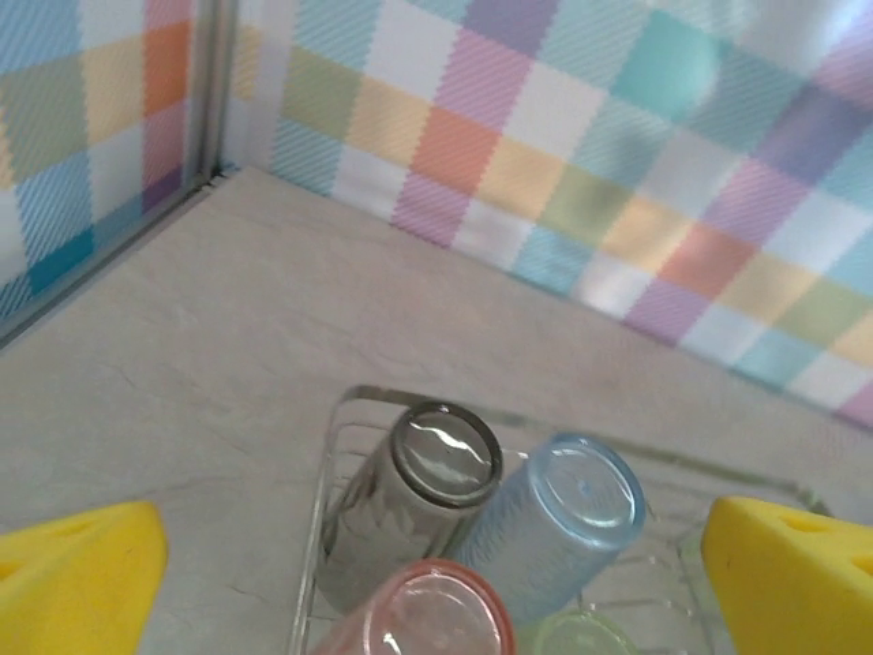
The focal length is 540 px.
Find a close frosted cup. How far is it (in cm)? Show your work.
Position in the image: (562, 517)
Endpoints: (508, 478), (598, 571)
Size in pixels = sqrt((598 - 508)**2 + (571 - 478)**2) = 129 px
True size ~ 6.2 cm
Distance = focal length * true size / size in pixels = 540 * 6.2 / 129 = 26.0 cm
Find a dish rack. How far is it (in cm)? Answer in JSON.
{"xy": [656, 592], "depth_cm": 44.4}
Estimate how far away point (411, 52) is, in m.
0.595
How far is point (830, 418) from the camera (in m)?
0.758
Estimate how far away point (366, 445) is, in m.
0.451
